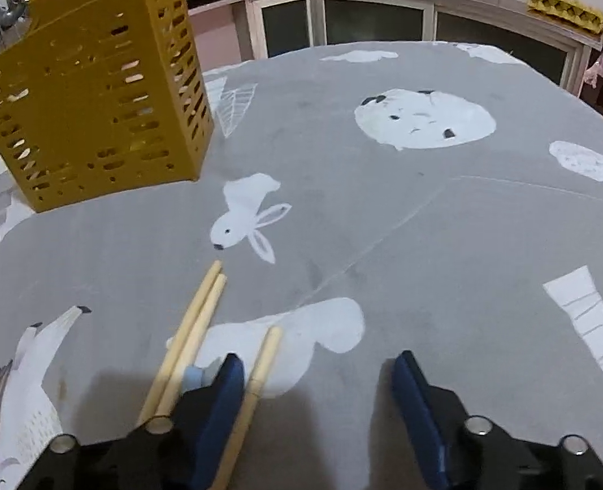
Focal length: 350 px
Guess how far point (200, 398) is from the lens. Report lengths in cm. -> 8.7 cm
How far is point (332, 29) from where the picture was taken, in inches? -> 49.6 in
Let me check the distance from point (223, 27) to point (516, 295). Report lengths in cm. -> 131.0 cm
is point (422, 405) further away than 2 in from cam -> yes
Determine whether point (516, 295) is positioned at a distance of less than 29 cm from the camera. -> yes
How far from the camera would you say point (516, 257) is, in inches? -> 5.7 in
